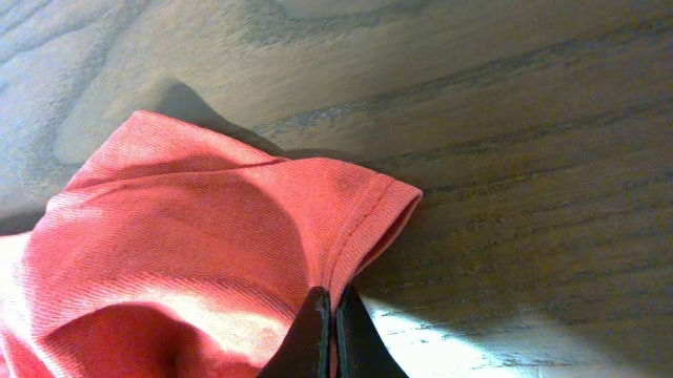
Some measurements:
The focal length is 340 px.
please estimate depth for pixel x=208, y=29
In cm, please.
11.6
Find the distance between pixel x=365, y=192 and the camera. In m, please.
0.097
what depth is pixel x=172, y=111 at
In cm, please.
12.6
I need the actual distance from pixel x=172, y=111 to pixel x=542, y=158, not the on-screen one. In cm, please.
12.0
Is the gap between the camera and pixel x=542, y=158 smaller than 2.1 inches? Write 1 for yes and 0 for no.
0
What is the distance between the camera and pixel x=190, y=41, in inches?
4.7
